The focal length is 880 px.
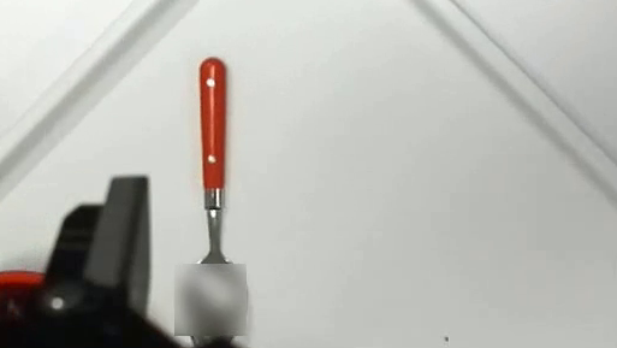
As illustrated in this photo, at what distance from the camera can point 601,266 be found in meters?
0.59

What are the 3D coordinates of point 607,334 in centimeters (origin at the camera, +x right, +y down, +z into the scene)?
(18.7, 10.0, 58.9)

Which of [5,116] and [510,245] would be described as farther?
[5,116]

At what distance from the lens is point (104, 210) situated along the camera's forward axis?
5.74 inches

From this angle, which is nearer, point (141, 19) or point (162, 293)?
point (141, 19)

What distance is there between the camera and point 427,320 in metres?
0.62

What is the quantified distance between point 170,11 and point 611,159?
1.011 feet

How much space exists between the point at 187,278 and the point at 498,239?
21.6 centimetres

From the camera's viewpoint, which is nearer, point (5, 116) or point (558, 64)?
point (558, 64)

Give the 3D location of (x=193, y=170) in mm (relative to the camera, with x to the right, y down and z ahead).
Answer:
(-83, -3, 626)

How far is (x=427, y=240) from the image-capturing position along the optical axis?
2.006ft

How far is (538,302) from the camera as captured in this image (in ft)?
1.95

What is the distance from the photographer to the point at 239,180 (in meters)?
0.62

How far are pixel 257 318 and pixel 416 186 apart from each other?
0.479 feet

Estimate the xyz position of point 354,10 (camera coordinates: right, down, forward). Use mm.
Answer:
(30, -111, 598)

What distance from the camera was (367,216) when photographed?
2.018 feet

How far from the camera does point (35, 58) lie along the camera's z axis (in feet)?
2.08

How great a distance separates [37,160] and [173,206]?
0.355 feet

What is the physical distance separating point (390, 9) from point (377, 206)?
134 millimetres

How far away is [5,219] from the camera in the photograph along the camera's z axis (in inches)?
25.48

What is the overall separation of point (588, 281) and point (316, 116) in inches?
8.01
